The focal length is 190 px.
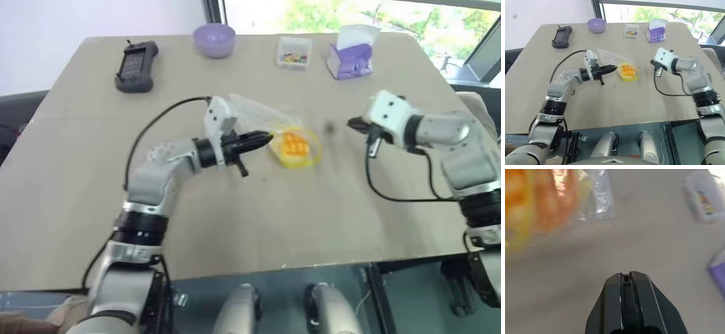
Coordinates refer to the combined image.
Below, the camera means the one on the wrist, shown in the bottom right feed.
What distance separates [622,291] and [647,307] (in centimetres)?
1.5

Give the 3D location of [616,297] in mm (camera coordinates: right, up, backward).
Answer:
(1, -18, -71)

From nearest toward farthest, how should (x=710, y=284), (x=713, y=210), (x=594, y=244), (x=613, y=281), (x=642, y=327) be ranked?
(x=642, y=327), (x=613, y=281), (x=594, y=244), (x=710, y=284), (x=713, y=210)

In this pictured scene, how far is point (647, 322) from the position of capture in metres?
0.06

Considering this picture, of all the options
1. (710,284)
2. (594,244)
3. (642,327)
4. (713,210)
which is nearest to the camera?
(642,327)

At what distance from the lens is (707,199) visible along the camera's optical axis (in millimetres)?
395

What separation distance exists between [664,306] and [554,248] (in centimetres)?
13.6

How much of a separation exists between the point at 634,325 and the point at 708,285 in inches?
11.26

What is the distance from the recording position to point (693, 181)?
0.38 meters

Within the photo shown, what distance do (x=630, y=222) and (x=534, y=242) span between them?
13.1cm

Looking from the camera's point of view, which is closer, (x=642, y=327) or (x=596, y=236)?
(x=642, y=327)

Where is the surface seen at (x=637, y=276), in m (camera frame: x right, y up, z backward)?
(0.010, -0.011, -0.085)

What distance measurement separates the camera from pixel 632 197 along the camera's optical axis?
0.28 m

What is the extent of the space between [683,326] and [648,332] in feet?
0.04

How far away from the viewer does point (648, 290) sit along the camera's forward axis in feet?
0.24

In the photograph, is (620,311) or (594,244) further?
(594,244)

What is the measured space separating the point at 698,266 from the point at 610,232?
0.562 feet

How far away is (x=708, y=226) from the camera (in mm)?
388

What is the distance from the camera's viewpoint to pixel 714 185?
15.88 inches

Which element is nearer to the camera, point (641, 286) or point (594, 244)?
point (641, 286)

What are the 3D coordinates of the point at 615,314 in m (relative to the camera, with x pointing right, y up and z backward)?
(0.000, -0.021, -0.064)

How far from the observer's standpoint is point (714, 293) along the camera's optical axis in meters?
0.31

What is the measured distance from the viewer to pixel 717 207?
0.39 m
